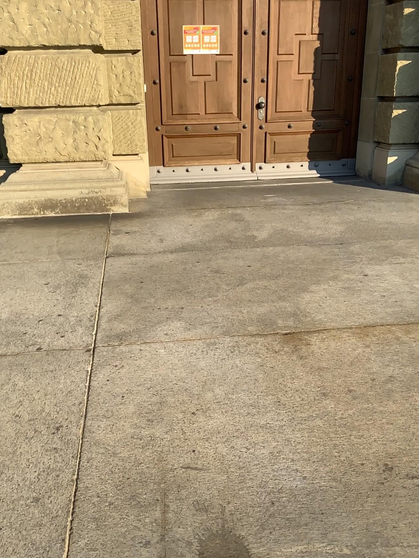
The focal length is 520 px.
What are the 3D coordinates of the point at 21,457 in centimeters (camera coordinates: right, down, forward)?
(-63, 60, 173)

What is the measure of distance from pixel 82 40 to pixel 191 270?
2612mm

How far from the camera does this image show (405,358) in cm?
233

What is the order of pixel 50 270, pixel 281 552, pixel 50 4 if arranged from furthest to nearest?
pixel 50 4 → pixel 50 270 → pixel 281 552

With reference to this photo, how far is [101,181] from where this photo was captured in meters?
4.88

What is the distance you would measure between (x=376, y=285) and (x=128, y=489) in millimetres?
2106

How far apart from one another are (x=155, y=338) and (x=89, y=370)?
385 mm

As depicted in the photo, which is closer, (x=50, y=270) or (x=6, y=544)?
(x=6, y=544)

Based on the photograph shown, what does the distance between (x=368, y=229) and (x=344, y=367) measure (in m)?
2.29

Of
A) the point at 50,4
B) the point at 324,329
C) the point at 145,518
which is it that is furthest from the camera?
the point at 50,4

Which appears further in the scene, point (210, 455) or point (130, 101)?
point (130, 101)

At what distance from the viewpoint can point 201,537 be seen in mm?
1429

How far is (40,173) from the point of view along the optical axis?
4.89 metres

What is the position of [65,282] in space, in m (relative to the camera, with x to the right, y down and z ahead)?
(-0.91, 0.03, 3.23)

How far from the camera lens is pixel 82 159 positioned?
4.95 metres

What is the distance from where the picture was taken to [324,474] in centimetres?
165

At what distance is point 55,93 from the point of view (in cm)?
471

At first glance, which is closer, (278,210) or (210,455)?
(210,455)

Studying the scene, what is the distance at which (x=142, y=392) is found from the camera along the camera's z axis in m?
2.10

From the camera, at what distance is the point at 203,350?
2419mm

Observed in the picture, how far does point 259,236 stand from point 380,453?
2559mm

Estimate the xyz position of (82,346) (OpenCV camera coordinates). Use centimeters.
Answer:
(-61, 32, 247)

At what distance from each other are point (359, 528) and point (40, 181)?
4.22 meters
